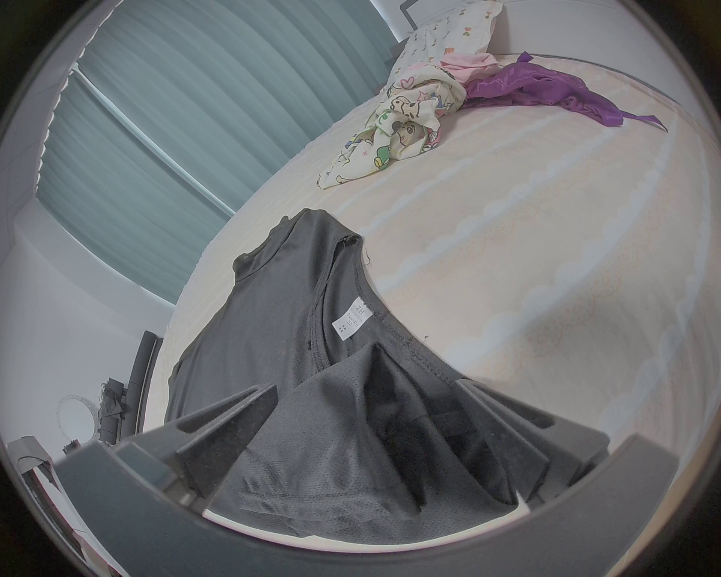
(1) Please report the distance between the lens and the surface at (x=365, y=275). I need it in cm.
Solution: Approx. 17.2 cm.
(2) Distance of the surface at (x=492, y=301) from the lens? I need it in cm.
Solution: Approx. 10.5 cm.
(3) Distance of the surface at (x=478, y=200) from the lens? I need it in cm.
Solution: Approx. 14.4 cm.
(4) Camera distance of the surface at (x=224, y=160)? I need it in cm.
Solution: Approx. 108.5 cm.
(5) Depth estimate for the surface at (x=336, y=179), please. I need it in cm.
Solution: Approx. 30.3 cm.
(6) Depth ordering question: the surface at (x=273, y=391) in front of the surface at (x=180, y=298) relative to the camera? (yes/no)
Solution: Yes.
